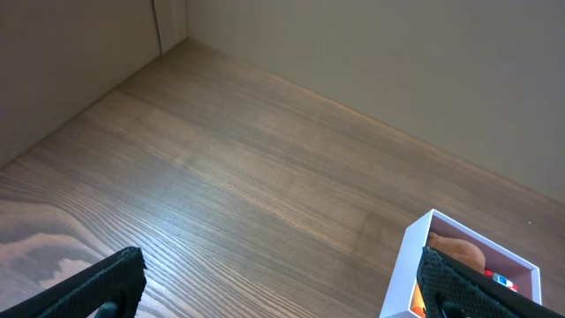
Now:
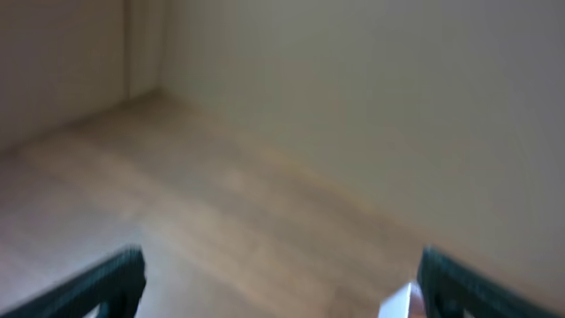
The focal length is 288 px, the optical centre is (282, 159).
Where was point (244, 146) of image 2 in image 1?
[275, 85]
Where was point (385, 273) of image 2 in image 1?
[414, 198]
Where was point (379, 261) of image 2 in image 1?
[408, 188]
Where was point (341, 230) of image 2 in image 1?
[372, 161]
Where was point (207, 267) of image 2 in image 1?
[251, 200]
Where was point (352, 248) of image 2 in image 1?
[382, 177]
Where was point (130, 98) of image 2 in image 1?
[162, 49]
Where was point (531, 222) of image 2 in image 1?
out of view
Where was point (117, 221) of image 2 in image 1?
[172, 166]
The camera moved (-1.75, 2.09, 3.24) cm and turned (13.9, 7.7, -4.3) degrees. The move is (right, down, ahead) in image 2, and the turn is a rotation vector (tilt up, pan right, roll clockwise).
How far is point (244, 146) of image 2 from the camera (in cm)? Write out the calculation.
Same point in image 1: (275, 85)
Lens distortion: small
Corrected for the turn = (275, 85) rotated by (-13.9, -7.7, 4.3) degrees = (240, 154)
Disparity in y = 154 − 146 = 8 px, too small to triangulate
Depth ≈ 70.7 cm
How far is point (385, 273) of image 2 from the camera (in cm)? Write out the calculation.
Same point in image 1: (414, 198)
Lens distortion: small
Corrected for the turn = (414, 198) rotated by (-13.9, -7.7, 4.3) degrees = (371, 278)
Disparity in x = 371 − 385 = -14 px
Pixels from centre = 371 − 282 = 89 px
Depth = (focal length × move right − pixels from centre × move ahead) ÷ disparity = (288 × (-1.75) − 89 × 3.24) ÷ (-14) = (-504 − 288.36) ÷ (-14) = -792.36 ÷ (-14) = 56.6 cm
